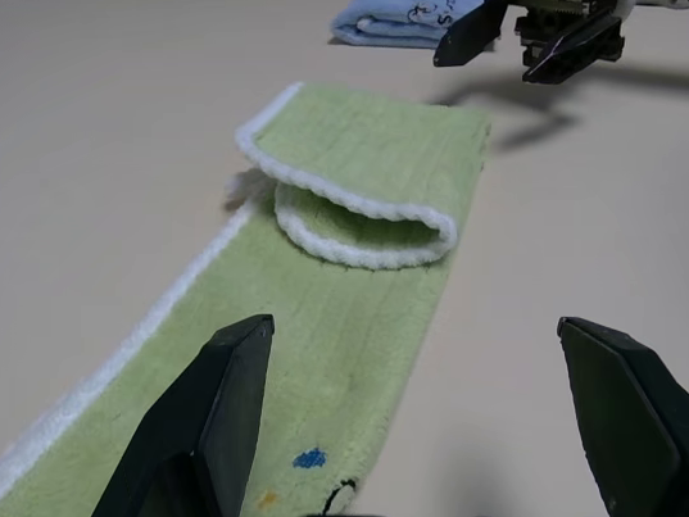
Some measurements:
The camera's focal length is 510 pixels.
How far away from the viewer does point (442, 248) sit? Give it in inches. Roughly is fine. 10
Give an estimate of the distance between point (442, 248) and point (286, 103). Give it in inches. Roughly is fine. 6
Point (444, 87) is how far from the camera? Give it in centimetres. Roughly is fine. 45
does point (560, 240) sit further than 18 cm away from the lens yes
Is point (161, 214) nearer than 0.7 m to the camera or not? yes
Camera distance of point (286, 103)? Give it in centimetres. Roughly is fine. 34
